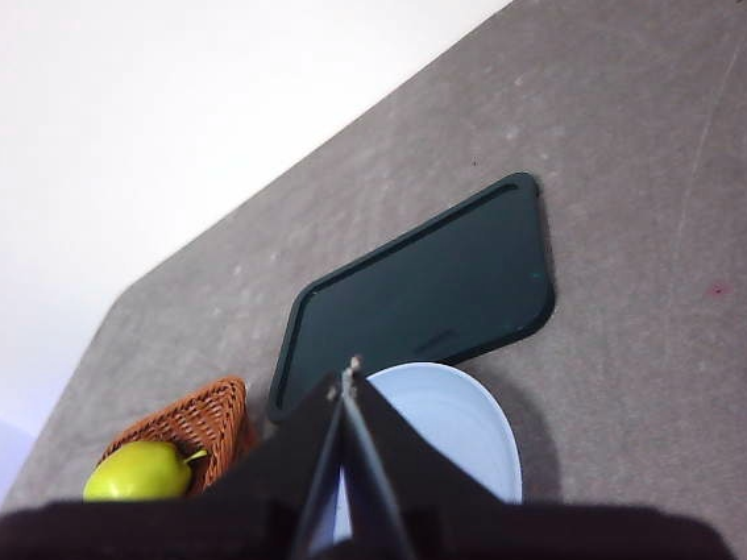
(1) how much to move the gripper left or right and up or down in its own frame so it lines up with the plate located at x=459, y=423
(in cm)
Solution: Right by 7.2 centimetres; down by 15.2 centimetres.
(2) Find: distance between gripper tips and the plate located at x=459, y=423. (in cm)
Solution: 26.7 centimetres.
